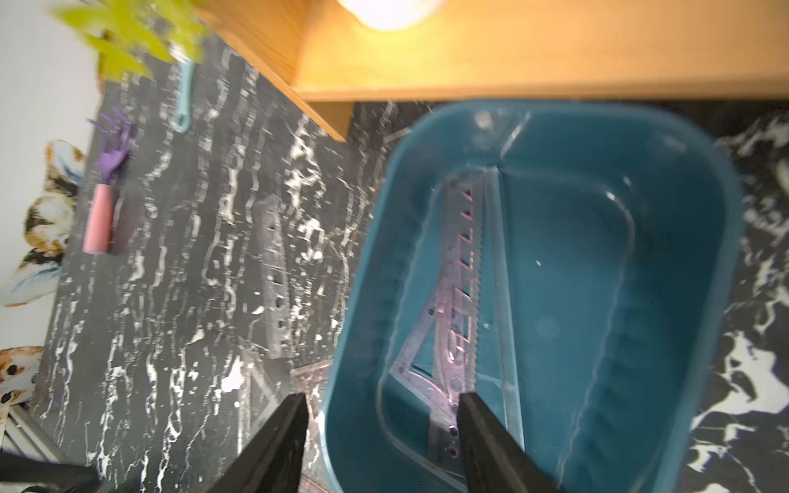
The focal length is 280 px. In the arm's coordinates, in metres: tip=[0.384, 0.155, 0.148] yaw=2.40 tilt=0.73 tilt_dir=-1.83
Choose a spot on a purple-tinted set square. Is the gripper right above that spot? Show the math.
Purple-tinted set square: pixel (412, 367)
Going straight down, the gripper lands at: (449, 348)
Gap right in the image ≈ -0.030 m
Gap up in the image ≈ -0.015 m
Image right, in the arm's axes = (cos(yaw), sin(yaw)) = (cos(2.40), sin(2.40)) = (-0.737, 0.675)
Image up, in the arm's axes = (-sin(yaw), cos(yaw)) = (-0.675, -0.737)
Move = gap right × image right + gap up × image up = -0.030 × (-0.737, 0.675) + (-0.015) × (-0.675, -0.737) = (0.032, -0.009) m
New position = tip + move = (0.384, 0.155) + (0.032, -0.009) = (0.416, 0.146) m
Distance to move = √(0.032² + (-0.009)²) = 0.033 m
Lined up (within 0.02 m)? 0.033 ≥ 0.02, so no
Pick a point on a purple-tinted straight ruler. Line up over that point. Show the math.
Purple-tinted straight ruler: pixel (463, 273)
Going straight down, the gripper lands at: (449, 348)
Gap right in the image ≈ 0.012 m
Gap up in the image ≈ 0.053 m
Image right, in the arm's axes = (cos(yaw), sin(yaw)) = (cos(2.40), sin(2.40)) = (-0.737, 0.675)
Image up, in the arm's axes = (-sin(yaw), cos(yaw)) = (-0.675, -0.737)
Move = gap right × image right + gap up × image up = 0.012 × (-0.737, 0.675) + 0.053 × (-0.675, -0.737) = (-0.045, -0.031) m
New position = tip + move = (0.384, 0.155) + (-0.045, -0.031) = (0.339, 0.124) m
Distance to move = √((-0.045)² + (-0.031)²) = 0.055 m
Lined up to begin with (within 0.02 m)? 0.055 ≥ 0.02, so no
